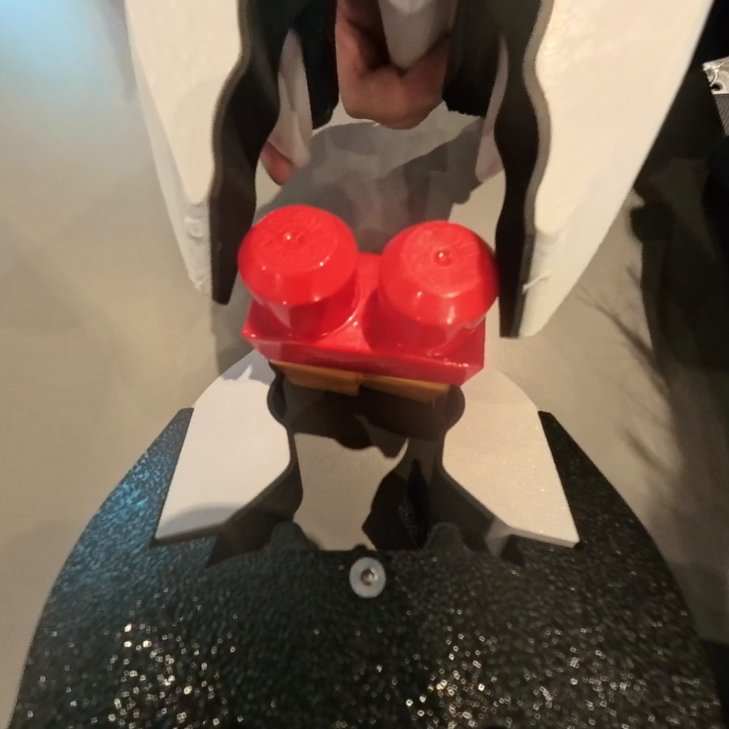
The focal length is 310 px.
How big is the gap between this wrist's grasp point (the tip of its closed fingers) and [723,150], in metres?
0.233

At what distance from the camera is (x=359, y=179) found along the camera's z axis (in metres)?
0.172

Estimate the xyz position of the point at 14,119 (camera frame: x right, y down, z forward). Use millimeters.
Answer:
(-205, -144, 179)

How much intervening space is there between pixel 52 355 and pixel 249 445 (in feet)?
0.445

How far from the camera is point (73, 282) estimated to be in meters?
0.153

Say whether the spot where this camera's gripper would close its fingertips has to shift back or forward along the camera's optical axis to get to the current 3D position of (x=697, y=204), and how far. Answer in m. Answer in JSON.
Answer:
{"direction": "forward", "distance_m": 0.025}

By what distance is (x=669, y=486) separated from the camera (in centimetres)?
13.1

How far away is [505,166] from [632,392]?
0.134 metres

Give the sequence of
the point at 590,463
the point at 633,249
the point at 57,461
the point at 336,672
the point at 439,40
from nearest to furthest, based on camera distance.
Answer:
the point at 336,672, the point at 590,463, the point at 439,40, the point at 57,461, the point at 633,249

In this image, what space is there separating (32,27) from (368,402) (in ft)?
1.074

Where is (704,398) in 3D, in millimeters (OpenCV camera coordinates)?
(157, 16, 141)

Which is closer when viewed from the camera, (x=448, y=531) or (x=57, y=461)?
(x=448, y=531)

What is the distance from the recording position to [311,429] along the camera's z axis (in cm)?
13.6

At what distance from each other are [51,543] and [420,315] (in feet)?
0.558

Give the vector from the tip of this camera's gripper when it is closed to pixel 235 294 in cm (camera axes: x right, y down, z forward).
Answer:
(-6.5, -2.6, 0.9)

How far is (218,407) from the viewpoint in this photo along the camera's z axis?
8.9cm

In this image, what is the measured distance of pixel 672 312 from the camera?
152mm

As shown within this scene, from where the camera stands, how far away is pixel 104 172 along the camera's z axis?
0.170m

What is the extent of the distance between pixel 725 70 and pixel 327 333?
321mm

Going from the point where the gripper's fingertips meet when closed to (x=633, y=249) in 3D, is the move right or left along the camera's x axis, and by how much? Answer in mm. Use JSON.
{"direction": "right", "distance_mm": 141}

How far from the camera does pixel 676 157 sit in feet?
0.583

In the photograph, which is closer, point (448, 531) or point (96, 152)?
point (448, 531)

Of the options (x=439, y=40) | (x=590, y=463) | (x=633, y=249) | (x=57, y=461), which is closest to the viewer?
(x=590, y=463)

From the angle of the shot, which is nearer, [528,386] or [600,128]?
[600,128]

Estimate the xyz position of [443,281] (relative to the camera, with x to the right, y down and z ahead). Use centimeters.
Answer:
(1.6, -1.7, 6.2)

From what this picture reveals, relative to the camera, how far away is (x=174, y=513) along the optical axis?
0.062m
